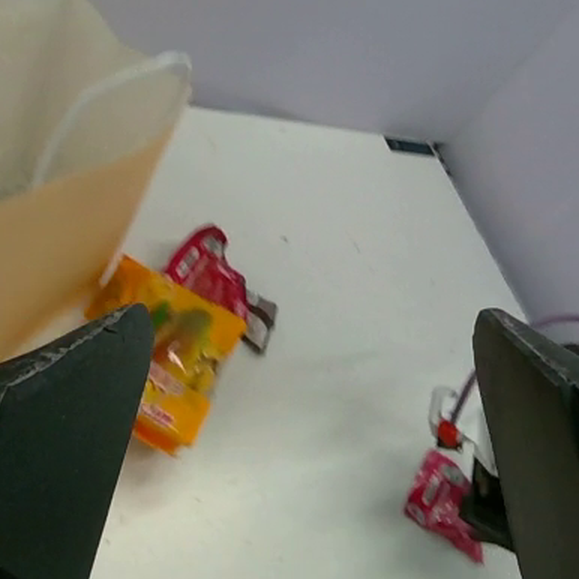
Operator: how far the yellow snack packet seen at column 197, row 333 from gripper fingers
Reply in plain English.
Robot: The separation between the fingertips and the yellow snack packet seen at column 197, row 333 measures 38.4 centimeters.
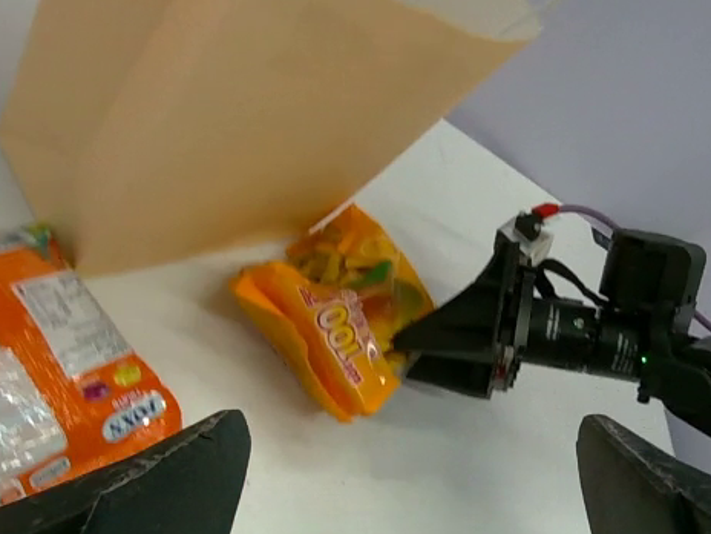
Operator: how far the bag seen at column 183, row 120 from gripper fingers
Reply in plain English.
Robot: The separation between the fingertips and the bag seen at column 183, row 120 measures 21.0 centimeters.
